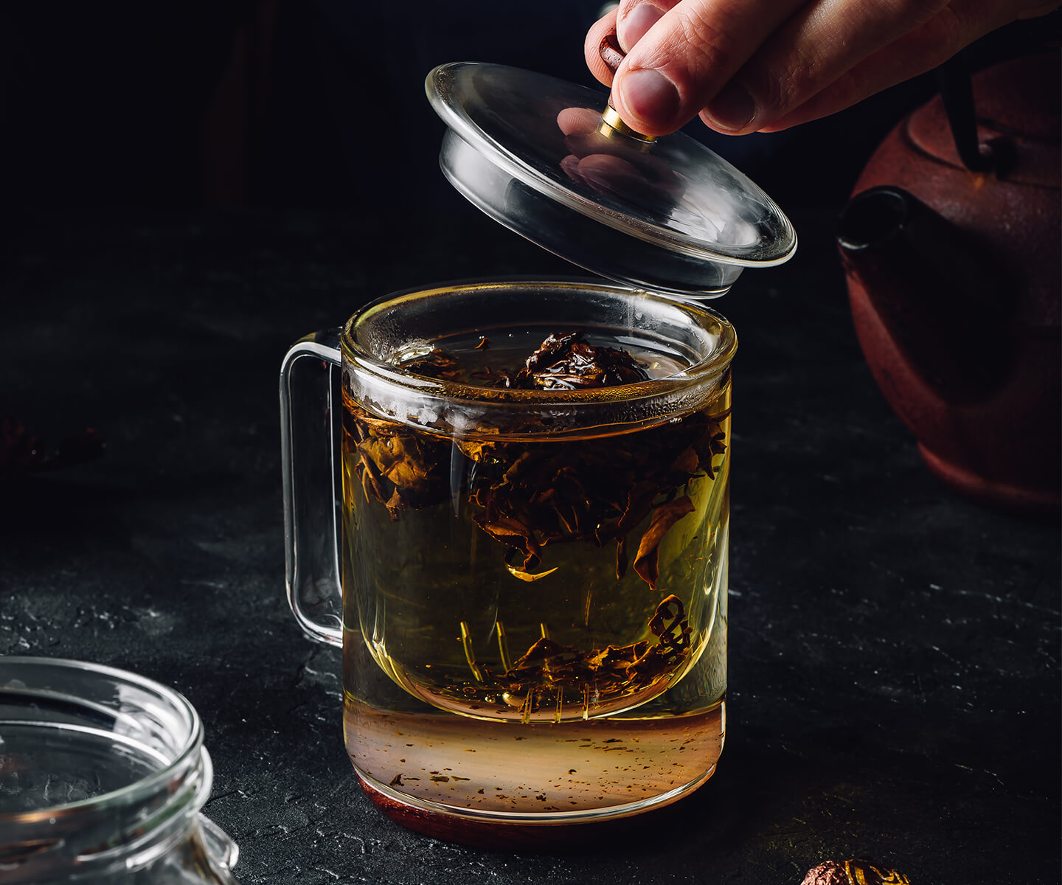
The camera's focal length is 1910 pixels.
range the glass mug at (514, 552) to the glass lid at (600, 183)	3.2 in.
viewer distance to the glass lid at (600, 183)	16.2 in.
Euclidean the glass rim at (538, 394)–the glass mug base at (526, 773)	3.5 in.
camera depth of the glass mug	16.2 in.
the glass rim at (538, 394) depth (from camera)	15.6 in.
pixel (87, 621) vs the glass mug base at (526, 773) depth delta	4.0 in.
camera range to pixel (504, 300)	18.2 in.
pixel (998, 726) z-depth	19.1 in.
